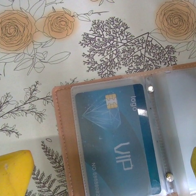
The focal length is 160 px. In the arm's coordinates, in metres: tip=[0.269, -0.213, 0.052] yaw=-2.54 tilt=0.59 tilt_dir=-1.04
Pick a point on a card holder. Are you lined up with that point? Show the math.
Card holder: pixel (63, 134)
Going straight down, the gripper lands at: (110, 148)
Error right in the picture ~ -0.036 m
Error up in the picture ~ 0.010 m
Picture right, in the arm's axes = (cos(yaw), sin(yaw)) = (cos(-2.54), sin(-2.54)) = (-0.824, -0.566)
Picture up, in the arm's axes = (-sin(yaw), cos(yaw)) = (0.566, -0.824)
Move = error right * picture right + error up * picture up = -0.036 * (-0.824, -0.566) + 0.010 * (0.566, -0.824) = (0.035, 0.012) m
Goal = tip + move = (0.269, -0.213) + (0.035, 0.012) = (0.304, -0.201) m
Length of the move = sqrt(0.035**2 + 0.012**2) = 0.037 m
Lined up (within 0.02 m)? 0.037 >= 0.02, so no
